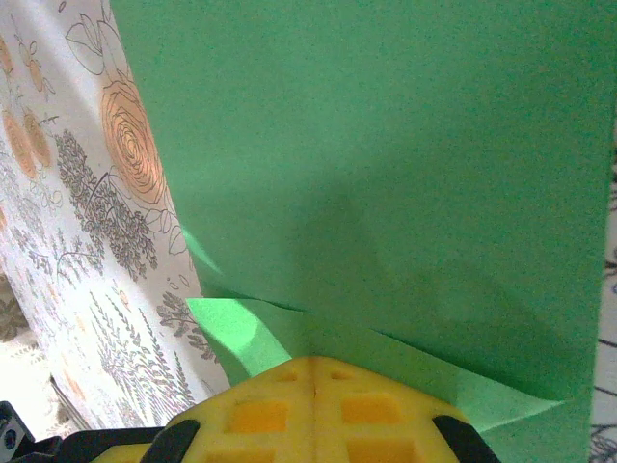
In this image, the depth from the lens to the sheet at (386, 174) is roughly 6.2cm.
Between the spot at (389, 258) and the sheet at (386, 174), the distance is 1.6cm.
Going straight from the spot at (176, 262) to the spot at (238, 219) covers 4.4cm.
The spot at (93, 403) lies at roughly 37.3cm from the camera.
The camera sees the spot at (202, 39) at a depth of 7.9cm.
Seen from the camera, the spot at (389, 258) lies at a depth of 6.8cm.
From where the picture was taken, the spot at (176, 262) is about 12.7cm away.
